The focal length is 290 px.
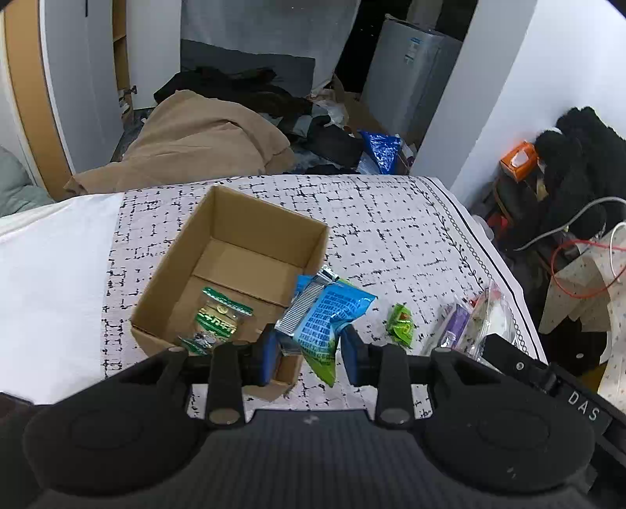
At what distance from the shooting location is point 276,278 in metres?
0.391

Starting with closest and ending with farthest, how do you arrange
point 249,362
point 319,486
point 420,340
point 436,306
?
point 319,486
point 249,362
point 420,340
point 436,306

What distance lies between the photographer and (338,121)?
1.632 m

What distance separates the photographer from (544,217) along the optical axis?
62.0 centimetres

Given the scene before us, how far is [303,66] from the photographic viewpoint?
1580 mm

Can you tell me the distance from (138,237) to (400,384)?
440mm

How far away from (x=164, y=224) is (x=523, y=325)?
62.9cm

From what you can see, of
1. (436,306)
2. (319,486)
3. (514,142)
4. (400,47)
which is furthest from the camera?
(400,47)

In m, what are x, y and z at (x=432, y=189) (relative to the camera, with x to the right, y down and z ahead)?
(0.271, -0.157, 0.587)

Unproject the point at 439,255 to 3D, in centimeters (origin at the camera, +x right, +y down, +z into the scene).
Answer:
(23.1, -0.9, 47.8)

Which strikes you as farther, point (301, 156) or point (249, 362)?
point (301, 156)

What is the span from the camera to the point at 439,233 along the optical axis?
0.509m

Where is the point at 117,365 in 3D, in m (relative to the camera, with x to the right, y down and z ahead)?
(-0.228, 0.124, 0.278)

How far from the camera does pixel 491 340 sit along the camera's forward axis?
14.3 cm

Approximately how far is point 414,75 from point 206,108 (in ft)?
3.054

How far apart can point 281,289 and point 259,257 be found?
0.058 metres

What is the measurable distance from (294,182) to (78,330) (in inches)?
17.15

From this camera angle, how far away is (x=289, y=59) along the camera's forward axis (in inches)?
60.33

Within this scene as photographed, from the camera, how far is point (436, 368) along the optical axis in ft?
0.275

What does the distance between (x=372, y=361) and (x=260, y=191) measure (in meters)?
0.447

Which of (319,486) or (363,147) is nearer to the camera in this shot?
(319,486)

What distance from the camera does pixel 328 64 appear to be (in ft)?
5.314

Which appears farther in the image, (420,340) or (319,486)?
(420,340)
